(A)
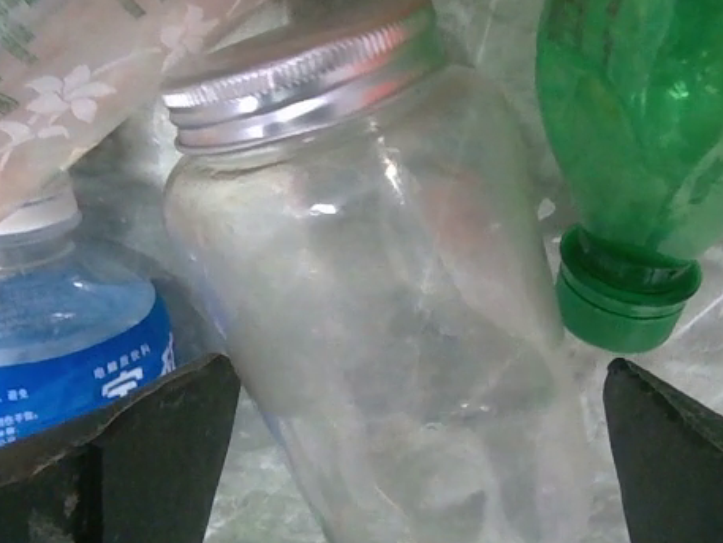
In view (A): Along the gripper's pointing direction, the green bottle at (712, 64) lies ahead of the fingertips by 0.015 m.
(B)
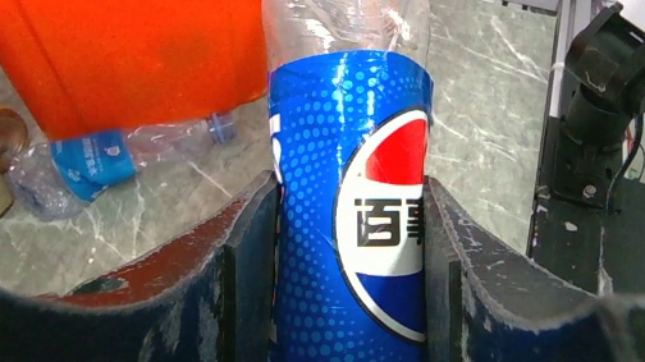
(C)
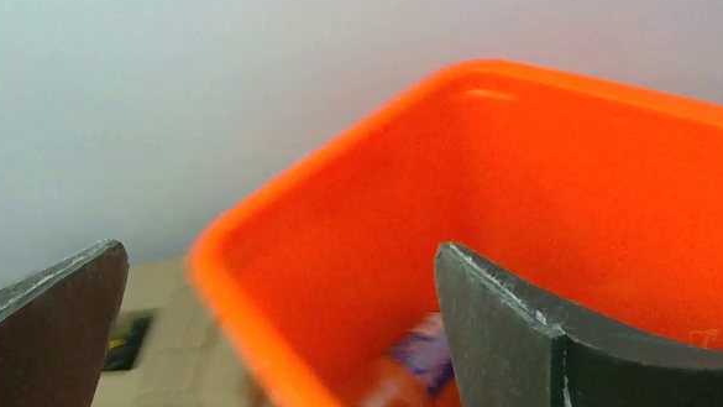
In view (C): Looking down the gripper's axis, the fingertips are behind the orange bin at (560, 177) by 0.193 m.
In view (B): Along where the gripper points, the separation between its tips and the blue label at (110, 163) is 0.198 m.
